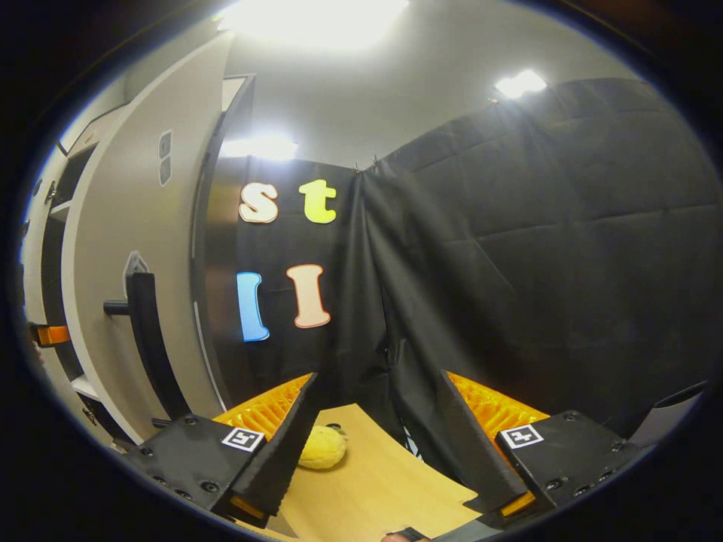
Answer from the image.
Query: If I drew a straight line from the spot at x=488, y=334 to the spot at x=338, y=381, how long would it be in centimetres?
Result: 72.4 cm.
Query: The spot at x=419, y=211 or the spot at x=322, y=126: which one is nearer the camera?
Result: The spot at x=419, y=211.
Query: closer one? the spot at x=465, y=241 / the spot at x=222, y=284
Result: The spot at x=222, y=284.
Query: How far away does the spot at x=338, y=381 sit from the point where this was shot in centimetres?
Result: 101.2 cm.
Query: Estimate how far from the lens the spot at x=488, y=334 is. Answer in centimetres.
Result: 63.8 cm.
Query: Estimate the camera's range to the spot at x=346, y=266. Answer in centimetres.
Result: 113.5 cm.
